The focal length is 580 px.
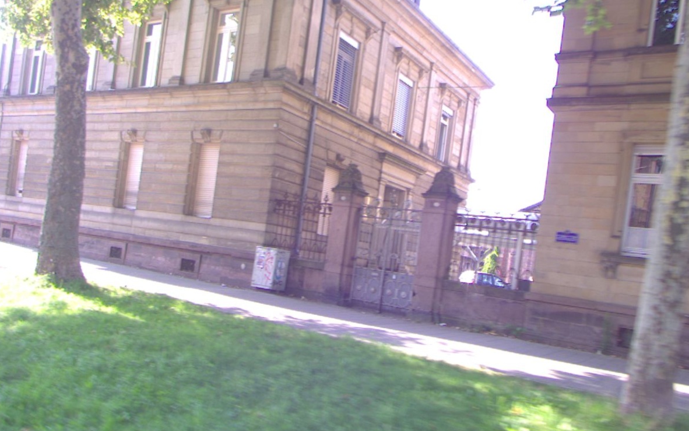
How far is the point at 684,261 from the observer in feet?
17.0

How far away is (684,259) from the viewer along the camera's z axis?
5.19 meters

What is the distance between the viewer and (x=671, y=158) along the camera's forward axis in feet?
17.6

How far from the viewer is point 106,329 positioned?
282 inches

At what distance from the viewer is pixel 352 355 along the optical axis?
7228 mm

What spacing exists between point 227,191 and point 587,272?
1002 centimetres

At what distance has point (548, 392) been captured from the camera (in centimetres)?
620

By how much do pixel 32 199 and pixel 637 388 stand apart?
22.7m

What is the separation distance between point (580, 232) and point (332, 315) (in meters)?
5.18

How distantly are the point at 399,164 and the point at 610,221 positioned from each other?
35.0 ft

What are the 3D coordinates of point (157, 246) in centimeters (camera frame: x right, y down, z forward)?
(-571, 94, 1811)

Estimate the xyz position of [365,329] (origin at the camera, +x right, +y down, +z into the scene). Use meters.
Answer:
(0.36, 1.89, 9.74)

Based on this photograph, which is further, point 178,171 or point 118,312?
point 178,171

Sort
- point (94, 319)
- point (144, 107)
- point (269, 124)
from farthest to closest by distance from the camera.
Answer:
point (144, 107) > point (269, 124) > point (94, 319)

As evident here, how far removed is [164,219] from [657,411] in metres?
15.6

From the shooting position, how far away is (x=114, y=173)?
19782mm

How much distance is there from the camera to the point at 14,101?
23.9 metres

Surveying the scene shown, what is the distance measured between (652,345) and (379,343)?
3750mm

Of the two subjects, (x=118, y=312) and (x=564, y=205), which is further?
(x=564, y=205)

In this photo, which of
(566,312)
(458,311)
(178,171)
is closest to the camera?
(566,312)

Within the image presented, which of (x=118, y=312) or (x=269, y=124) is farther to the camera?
(x=269, y=124)

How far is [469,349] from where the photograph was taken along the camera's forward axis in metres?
8.77

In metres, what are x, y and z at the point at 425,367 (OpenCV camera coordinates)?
(0.99, 1.78, 6.80)
